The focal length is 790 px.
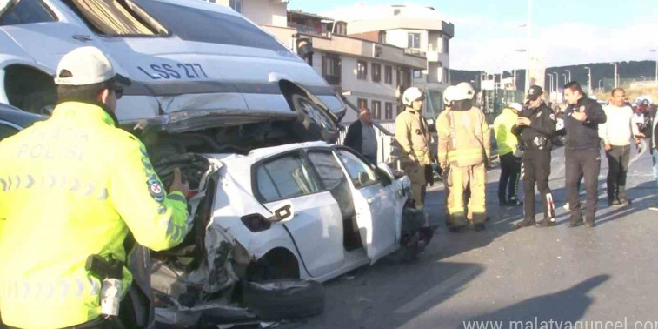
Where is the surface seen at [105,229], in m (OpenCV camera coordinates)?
(-0.76, 0.22, 2.69)

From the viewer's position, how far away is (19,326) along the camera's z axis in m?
2.65

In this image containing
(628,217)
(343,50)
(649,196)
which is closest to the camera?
(628,217)

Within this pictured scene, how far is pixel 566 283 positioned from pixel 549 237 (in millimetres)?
2484

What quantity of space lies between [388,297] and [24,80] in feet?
12.0

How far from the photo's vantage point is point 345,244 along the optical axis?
7.75m

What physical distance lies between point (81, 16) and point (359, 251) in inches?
141

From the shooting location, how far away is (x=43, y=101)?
651 cm

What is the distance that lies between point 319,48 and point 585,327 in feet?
135

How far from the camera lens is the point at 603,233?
33.0 ft

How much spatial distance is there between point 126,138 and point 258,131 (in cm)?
557

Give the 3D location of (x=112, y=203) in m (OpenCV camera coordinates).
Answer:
(-0.73, 0.13, 2.68)

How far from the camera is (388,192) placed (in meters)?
8.44

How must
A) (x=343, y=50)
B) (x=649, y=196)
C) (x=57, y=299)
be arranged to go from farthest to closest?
(x=343, y=50) → (x=649, y=196) → (x=57, y=299)

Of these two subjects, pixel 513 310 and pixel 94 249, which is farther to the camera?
pixel 513 310

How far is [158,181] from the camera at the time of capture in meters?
2.76

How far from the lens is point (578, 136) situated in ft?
33.9

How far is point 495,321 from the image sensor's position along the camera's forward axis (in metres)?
6.25

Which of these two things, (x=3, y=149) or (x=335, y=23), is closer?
(x=3, y=149)

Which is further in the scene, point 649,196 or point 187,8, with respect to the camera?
point 649,196

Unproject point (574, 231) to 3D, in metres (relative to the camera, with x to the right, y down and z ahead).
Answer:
(3.14, 0.86, 10.22)

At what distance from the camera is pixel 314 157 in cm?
764

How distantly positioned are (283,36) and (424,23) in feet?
102
